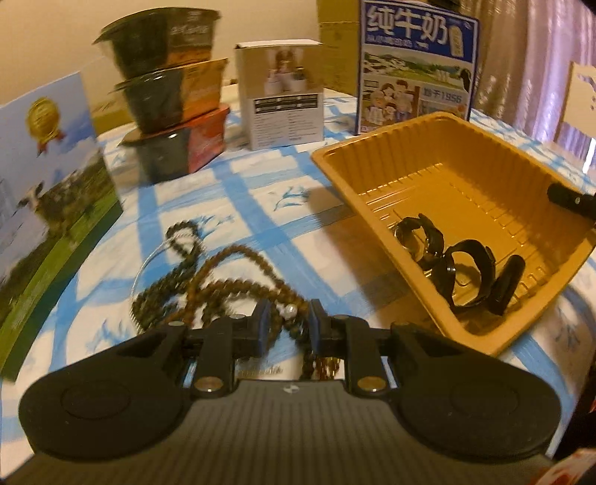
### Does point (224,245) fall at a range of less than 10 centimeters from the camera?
no

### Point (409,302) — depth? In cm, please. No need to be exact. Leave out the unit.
21

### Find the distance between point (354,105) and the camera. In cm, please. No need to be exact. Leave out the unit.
70

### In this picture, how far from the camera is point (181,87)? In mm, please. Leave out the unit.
324

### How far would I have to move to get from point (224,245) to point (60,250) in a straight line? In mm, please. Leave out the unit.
189

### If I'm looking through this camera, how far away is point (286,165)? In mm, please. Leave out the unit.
409

